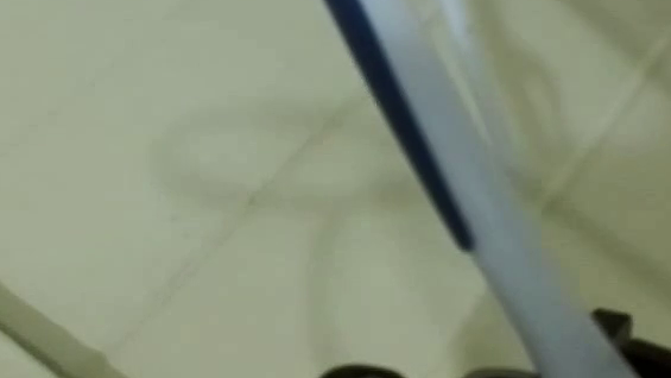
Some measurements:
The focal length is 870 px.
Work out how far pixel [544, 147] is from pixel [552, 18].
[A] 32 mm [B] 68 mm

[B] 68 mm

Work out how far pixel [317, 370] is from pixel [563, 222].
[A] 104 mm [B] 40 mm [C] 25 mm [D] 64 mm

[A] 104 mm

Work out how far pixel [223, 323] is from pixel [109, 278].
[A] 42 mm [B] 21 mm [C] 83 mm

[A] 42 mm

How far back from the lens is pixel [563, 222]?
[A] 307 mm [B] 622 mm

[A] 307 mm

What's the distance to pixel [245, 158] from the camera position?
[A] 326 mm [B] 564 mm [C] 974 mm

[A] 326 mm

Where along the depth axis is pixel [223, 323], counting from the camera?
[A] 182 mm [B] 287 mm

[B] 287 mm

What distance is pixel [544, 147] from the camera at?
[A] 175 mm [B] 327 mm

[B] 327 mm

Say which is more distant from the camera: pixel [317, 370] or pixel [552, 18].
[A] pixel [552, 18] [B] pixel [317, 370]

[A] pixel [552, 18]

